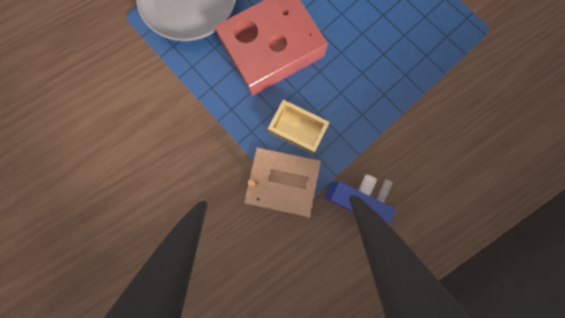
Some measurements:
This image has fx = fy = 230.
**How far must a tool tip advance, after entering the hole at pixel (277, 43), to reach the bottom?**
1 cm

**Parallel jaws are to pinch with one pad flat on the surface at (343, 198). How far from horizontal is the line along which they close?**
90 degrees

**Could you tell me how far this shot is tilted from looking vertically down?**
7 degrees

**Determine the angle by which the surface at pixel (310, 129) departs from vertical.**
89 degrees

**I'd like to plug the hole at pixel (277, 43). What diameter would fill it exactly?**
3 cm

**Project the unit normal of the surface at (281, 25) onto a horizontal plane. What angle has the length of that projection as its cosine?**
90 degrees

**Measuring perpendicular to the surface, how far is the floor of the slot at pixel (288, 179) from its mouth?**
1 cm

